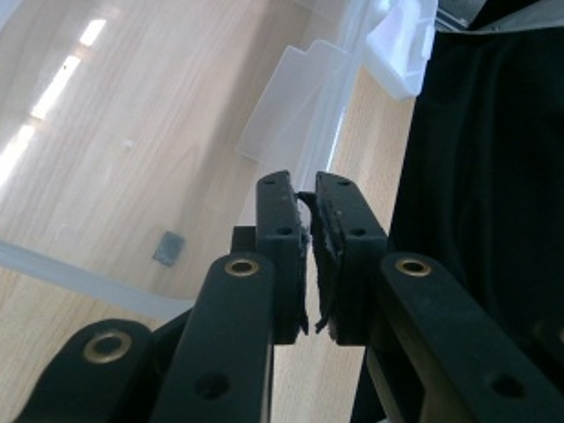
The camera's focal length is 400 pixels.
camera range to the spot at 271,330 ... 64 mm.
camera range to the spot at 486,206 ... 252 mm.
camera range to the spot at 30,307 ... 172 mm.
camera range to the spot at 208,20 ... 243 mm.
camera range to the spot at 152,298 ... 189 mm.
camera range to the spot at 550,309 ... 231 mm.
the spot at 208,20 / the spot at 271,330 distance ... 229 mm.
